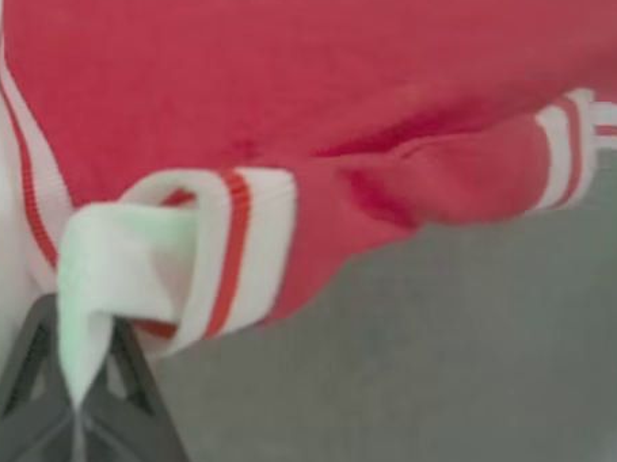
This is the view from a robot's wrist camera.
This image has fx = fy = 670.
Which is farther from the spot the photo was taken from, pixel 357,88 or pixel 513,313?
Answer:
Pixel 513,313
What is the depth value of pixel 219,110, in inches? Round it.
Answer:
7 inches
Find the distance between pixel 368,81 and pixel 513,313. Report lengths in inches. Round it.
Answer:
4 inches
